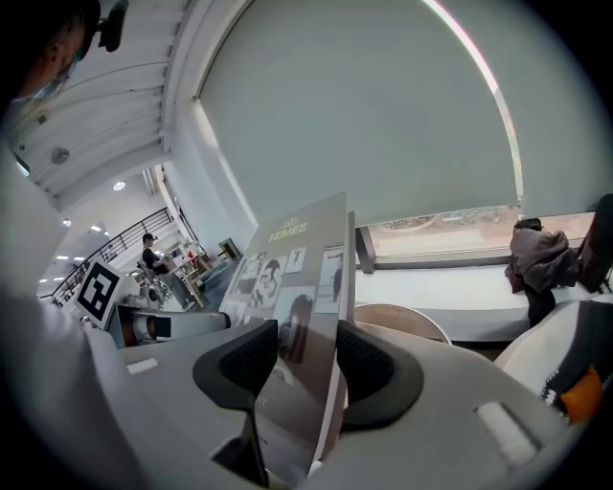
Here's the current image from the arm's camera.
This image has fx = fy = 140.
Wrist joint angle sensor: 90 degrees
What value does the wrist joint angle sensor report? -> 90 degrees
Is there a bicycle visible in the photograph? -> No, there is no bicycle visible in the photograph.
Note to self: check how much farther the point at (244,231) is from the camera than the book near (301,268). (Unit: mm) -> 1174 millimetres
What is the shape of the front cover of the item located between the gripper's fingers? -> The front cover is rectangular.
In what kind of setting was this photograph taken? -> The photograph was taken indoors, in a bright room with a white ceiling and large windows.
